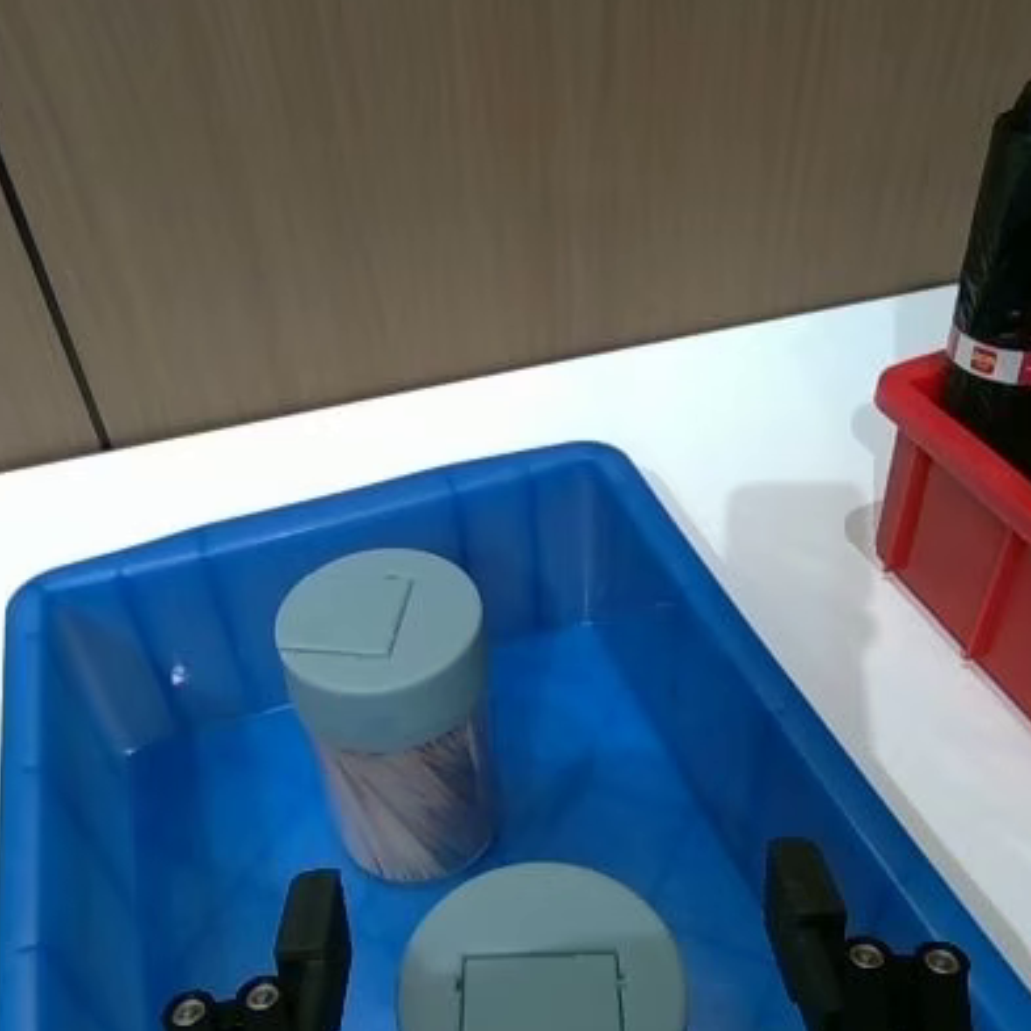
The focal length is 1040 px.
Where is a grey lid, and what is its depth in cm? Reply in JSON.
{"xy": [384, 628], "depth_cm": 23.5}
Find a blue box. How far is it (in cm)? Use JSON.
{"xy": [657, 746], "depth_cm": 30.7}
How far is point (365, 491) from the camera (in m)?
0.299
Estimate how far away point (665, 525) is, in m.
0.284
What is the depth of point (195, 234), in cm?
41.6
